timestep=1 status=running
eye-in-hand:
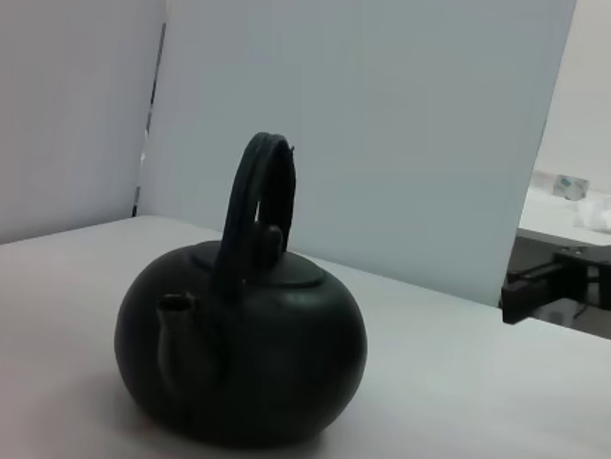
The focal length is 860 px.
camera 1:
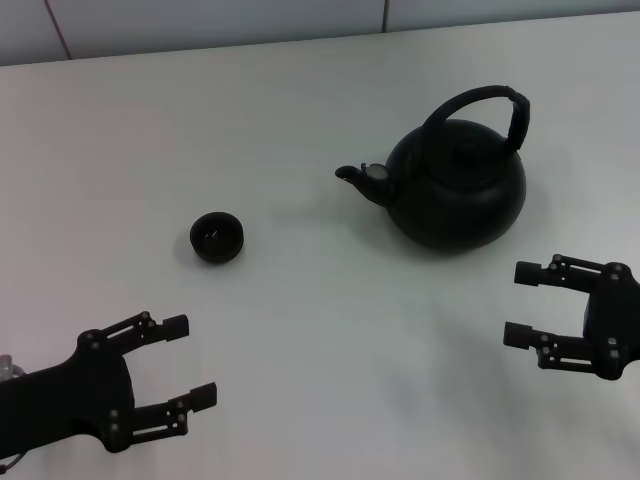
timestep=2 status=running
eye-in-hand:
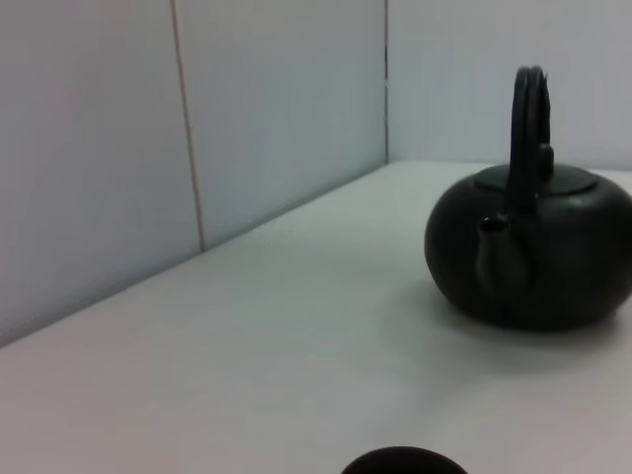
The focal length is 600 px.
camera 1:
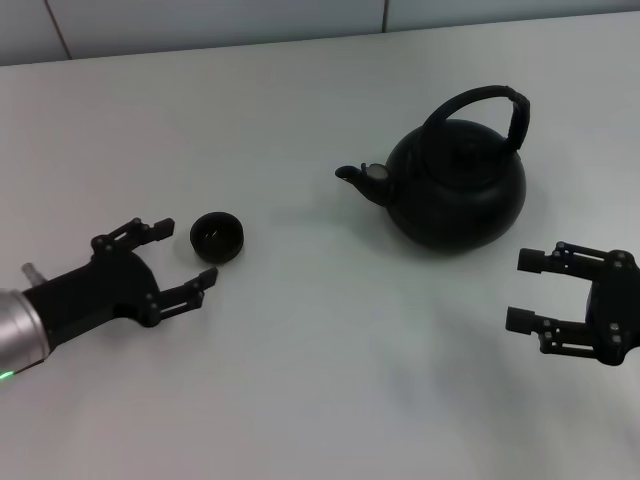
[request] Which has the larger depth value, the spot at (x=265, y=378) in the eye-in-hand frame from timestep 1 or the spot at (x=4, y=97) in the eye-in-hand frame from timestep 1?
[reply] The spot at (x=4, y=97) in the eye-in-hand frame from timestep 1 is the more distant one.
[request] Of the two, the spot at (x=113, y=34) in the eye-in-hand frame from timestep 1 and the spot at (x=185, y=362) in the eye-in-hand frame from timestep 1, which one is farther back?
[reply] That would be the spot at (x=113, y=34) in the eye-in-hand frame from timestep 1.
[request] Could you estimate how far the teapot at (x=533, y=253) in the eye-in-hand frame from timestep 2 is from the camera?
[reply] About 335 mm.
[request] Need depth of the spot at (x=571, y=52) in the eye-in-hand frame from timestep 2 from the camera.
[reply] I'd estimate 717 mm.
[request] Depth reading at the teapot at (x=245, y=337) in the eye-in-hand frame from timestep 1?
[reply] About 405 mm.
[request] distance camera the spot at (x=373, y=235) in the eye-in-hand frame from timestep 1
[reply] It's roughly 864 mm from the lens.
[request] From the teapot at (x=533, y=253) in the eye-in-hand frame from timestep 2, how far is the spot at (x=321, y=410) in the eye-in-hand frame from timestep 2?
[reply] About 145 mm apart.
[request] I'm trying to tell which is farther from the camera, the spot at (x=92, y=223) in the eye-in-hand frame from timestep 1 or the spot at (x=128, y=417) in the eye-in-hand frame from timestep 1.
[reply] the spot at (x=92, y=223) in the eye-in-hand frame from timestep 1
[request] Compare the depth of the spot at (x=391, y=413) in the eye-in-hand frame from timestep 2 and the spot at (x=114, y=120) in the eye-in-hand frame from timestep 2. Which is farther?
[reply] The spot at (x=114, y=120) in the eye-in-hand frame from timestep 2 is deeper.
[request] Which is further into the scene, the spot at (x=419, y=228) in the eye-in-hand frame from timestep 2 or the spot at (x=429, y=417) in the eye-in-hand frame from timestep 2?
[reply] Looks like the spot at (x=419, y=228) in the eye-in-hand frame from timestep 2.
